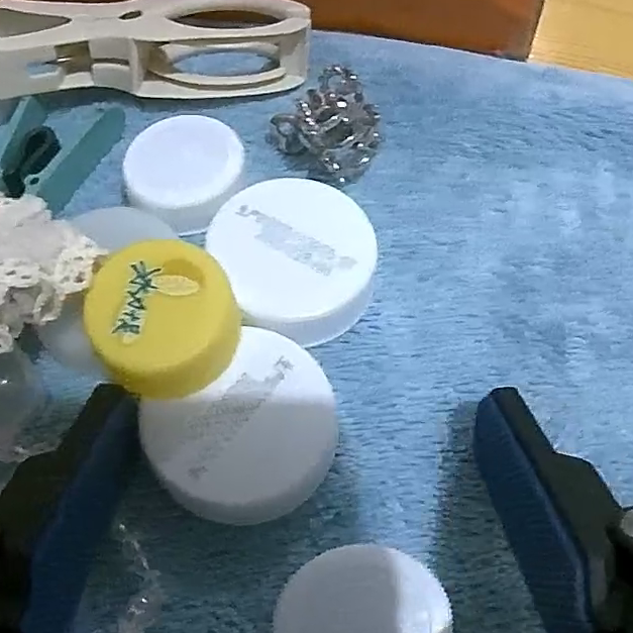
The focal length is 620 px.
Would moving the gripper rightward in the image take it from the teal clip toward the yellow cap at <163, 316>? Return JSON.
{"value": "yes"}
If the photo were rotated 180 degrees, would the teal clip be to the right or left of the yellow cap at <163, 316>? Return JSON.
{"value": "right"}
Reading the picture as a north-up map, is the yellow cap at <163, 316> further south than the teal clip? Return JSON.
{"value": "yes"}
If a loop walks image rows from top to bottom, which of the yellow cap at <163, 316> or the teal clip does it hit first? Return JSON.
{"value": "the teal clip"}
